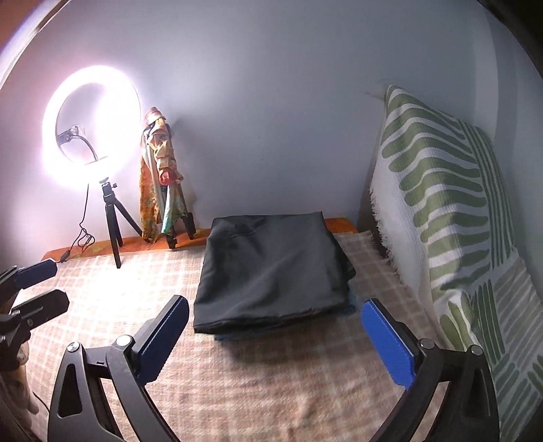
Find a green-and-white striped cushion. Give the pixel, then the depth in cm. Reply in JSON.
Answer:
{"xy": [448, 204], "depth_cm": 32.4}

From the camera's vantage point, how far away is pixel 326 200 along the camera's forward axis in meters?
0.598

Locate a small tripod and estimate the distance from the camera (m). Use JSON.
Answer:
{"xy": [109, 192], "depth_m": 0.389}

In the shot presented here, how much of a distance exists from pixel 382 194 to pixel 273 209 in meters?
0.301

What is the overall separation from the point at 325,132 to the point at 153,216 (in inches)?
19.66

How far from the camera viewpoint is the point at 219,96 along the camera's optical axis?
0.387 metres

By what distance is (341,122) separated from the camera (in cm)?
46.7

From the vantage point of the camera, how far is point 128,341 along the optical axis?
0.193 feet

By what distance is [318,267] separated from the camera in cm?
32.1

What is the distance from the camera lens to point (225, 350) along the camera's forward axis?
0.292 meters

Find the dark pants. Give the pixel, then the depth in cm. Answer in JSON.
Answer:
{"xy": [271, 268], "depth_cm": 34.1}

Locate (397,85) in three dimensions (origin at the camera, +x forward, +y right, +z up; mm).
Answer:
(403, 350, 420)

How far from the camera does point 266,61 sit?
350 millimetres

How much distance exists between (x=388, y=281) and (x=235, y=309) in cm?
33.4

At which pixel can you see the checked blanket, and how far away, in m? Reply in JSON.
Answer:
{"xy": [271, 381], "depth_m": 0.251}

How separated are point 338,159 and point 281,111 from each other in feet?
0.670

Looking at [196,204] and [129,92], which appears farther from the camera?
[196,204]

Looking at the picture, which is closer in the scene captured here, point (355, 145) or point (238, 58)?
point (238, 58)

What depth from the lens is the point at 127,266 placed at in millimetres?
431

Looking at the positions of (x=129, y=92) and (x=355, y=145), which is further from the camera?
(x=355, y=145)

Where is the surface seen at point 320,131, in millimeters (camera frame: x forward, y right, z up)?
(476, 121, 260)
